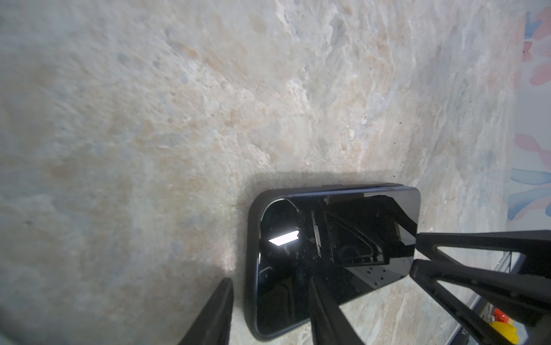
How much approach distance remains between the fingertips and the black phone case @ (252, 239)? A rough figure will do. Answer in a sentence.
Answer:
Depth-wise, along the approach, the black phone case @ (252, 239) lies in front of the fingers by 1 centimeter.
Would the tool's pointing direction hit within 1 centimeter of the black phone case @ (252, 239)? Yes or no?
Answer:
No
